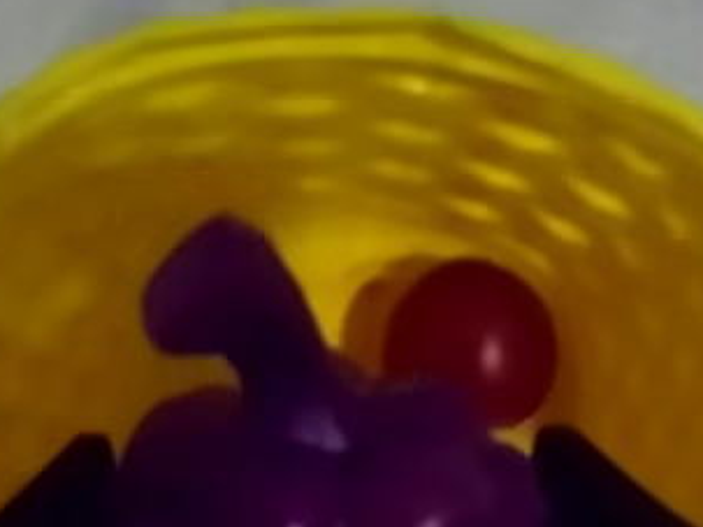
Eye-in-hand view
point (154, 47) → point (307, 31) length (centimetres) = 3.5
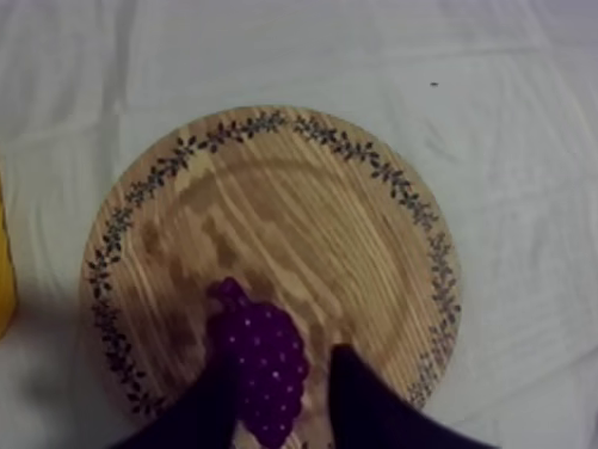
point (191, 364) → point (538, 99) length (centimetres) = 48.2
